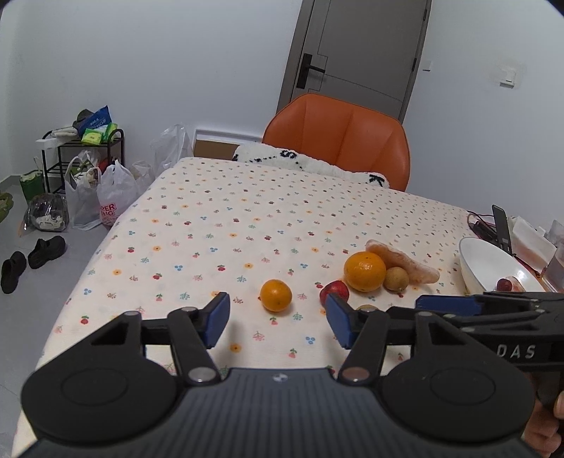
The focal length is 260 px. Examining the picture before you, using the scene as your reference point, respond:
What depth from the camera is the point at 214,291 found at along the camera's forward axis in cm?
20.2

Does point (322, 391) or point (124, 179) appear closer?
point (322, 391)

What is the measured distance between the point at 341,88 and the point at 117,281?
1717 mm

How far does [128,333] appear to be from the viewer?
0.249 ft

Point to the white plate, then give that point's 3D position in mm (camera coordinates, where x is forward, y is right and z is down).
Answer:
(486, 262), at (314, 324, 43)

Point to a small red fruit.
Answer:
(505, 284)

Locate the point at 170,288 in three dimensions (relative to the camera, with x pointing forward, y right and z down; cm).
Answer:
(19.3, -8.7, 4.2)

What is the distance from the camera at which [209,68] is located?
1332 millimetres

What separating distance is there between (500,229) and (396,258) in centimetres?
39.6

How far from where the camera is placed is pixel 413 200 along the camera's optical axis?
1.717ft

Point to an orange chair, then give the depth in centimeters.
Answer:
[338,137], 82.0 centimeters

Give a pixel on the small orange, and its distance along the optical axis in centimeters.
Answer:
[276,295], 19.1 centimeters

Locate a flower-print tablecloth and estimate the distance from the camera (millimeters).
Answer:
(247, 218), 307 millimeters

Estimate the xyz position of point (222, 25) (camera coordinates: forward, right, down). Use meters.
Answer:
(1.179, -0.346, -1.273)

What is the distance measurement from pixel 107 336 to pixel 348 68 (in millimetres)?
1805

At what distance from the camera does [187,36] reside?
1.185 m

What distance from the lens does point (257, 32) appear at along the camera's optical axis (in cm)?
123.6

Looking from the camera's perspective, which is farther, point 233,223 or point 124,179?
point 124,179

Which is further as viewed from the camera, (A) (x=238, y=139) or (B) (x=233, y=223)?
(A) (x=238, y=139)

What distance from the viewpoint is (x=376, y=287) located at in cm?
22.6

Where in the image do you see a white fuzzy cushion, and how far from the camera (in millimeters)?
[310,164], 754 millimeters

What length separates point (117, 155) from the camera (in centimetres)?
147.1

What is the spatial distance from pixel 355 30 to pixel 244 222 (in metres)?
1.695
